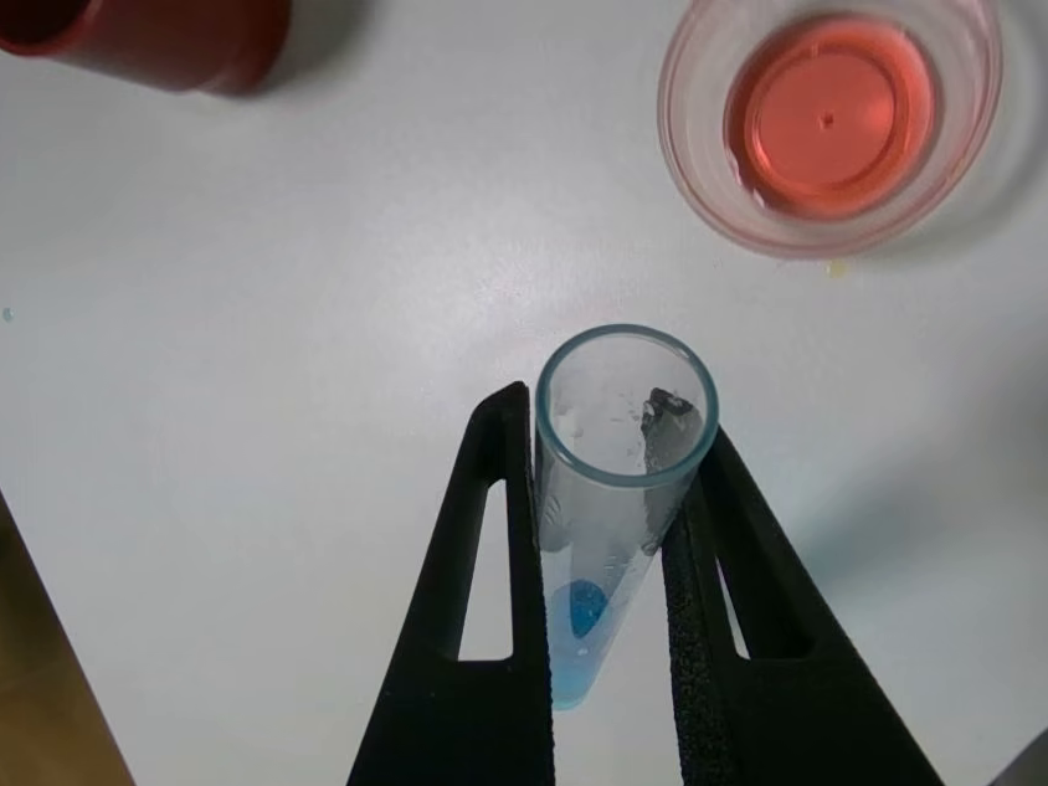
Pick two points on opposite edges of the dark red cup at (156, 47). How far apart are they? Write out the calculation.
Real size ≈ 9.8 cm
Edge pixels: (0, 47), (281, 47)
Size in the image = 281 − 0 = 281 px
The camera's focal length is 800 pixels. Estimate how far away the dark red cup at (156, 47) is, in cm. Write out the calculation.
Distance = focal length × real size ÷ size in the image = 800 × 9.8 ÷ 281 = 27.9 cm
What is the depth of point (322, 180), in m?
0.335
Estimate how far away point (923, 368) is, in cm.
25.9
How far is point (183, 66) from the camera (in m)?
0.295
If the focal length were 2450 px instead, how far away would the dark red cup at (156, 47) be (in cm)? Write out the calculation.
Distance = focal length × real size ÷ size in the image = 2450 × 9.8 ÷ 281 = 85.4 cm
